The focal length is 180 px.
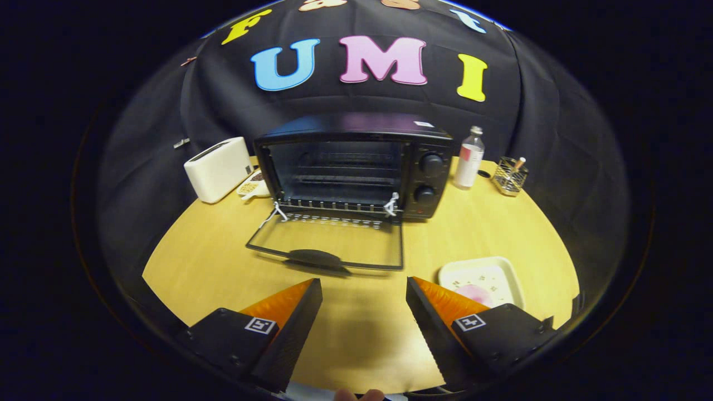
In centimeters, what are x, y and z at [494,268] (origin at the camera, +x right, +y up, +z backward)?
(24.2, -12.7, -24.8)

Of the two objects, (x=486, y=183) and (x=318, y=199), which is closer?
(x=318, y=199)

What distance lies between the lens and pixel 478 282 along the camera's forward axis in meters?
0.23

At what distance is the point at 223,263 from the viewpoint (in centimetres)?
27.4

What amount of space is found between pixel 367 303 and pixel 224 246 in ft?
1.07

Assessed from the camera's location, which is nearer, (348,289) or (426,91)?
(348,289)

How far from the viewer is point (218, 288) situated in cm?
22.7

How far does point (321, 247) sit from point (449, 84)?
0.83 m

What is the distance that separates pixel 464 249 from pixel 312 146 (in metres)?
0.45

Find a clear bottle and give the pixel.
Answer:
(469, 157)

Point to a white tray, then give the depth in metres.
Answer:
(503,268), 0.242 metres

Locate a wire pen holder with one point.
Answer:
[511,176]

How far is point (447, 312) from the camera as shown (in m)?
0.08

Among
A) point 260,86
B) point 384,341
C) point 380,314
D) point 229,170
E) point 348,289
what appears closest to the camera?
point 384,341

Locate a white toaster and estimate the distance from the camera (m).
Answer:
(219, 169), 0.411 m

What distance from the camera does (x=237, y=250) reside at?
0.30 metres

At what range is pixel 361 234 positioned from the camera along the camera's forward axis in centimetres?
34.0

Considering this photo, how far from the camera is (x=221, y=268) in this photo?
26.5cm

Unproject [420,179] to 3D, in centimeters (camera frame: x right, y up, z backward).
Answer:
(9.8, 5.4, -28.7)

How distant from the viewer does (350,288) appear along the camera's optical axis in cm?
24.9

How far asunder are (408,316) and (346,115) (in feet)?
1.51

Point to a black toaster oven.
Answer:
(357, 167)

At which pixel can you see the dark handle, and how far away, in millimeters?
(315, 258), 246 millimeters
